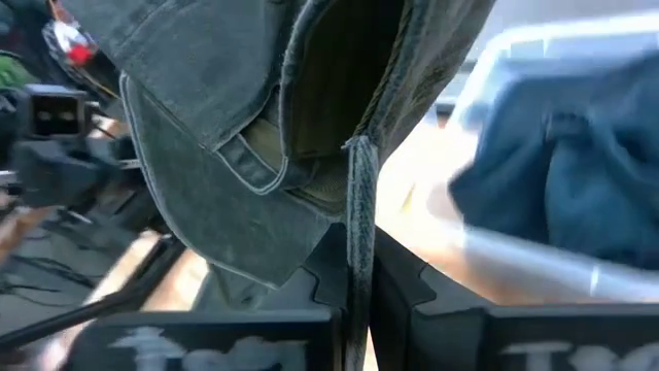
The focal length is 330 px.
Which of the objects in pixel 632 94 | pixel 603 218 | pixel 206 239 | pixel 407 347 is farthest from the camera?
pixel 632 94

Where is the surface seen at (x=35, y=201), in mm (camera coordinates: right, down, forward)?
(-263, 14, 296)

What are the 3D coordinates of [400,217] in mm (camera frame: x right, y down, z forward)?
(101, 45, 472)

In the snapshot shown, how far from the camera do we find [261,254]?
0.148 metres

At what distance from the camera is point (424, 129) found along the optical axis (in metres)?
0.541

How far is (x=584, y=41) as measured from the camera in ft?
1.066

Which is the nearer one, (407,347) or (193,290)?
(407,347)

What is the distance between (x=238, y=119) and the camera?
0.423 ft

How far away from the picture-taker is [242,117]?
129mm

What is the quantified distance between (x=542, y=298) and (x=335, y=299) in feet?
1.097

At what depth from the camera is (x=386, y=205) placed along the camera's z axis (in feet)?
1.621

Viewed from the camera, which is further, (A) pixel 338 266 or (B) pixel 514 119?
(B) pixel 514 119

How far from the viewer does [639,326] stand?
35 millimetres

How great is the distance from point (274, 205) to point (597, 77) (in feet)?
1.152

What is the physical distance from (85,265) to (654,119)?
7.104ft

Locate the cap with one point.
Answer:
[278,123]

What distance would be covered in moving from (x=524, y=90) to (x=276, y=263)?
331 millimetres

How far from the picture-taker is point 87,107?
0.356 meters
